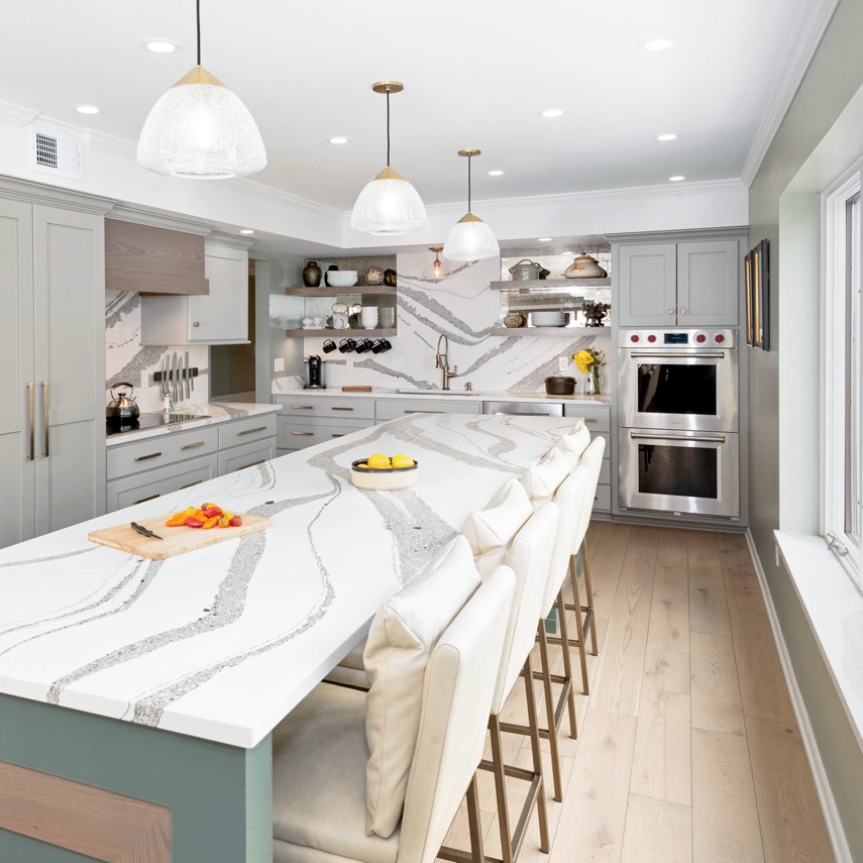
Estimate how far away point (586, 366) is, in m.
6.391
